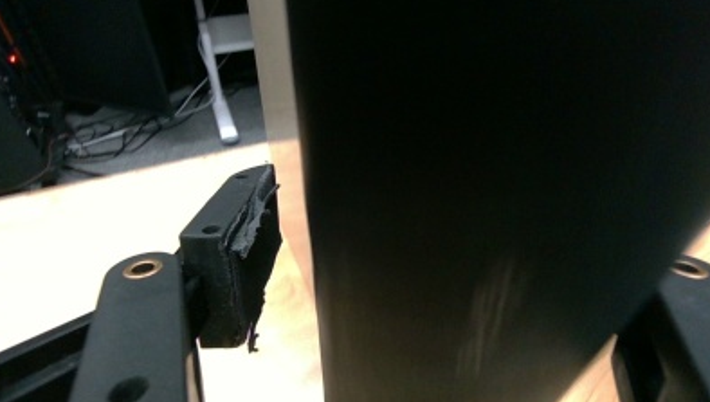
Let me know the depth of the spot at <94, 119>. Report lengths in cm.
171
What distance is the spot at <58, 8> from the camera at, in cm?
136
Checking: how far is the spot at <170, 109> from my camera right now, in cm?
154
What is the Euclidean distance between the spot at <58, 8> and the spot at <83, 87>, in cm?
30
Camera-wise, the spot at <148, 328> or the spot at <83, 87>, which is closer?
spot at <148, 328>
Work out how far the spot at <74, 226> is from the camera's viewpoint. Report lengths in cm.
29
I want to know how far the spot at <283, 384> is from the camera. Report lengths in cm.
20
